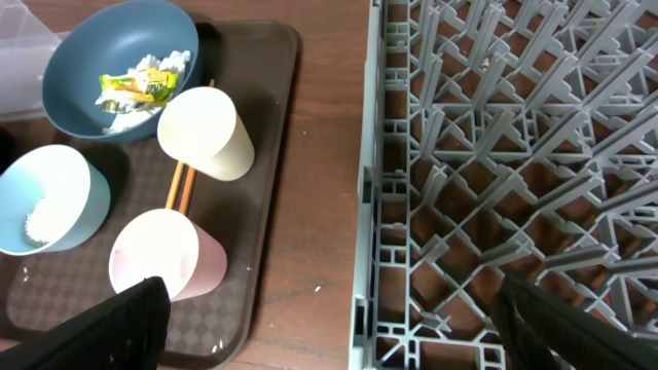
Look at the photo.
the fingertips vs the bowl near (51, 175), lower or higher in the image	Lower.
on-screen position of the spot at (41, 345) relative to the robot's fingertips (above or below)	Below.
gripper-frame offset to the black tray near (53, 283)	299 millimetres left, 178 millimetres down and 209 millimetres forward.
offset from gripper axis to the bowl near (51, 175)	318 millimetres left and 78 millimetres down.
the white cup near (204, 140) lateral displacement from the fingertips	111 millimetres left.
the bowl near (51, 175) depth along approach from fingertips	276 millimetres.
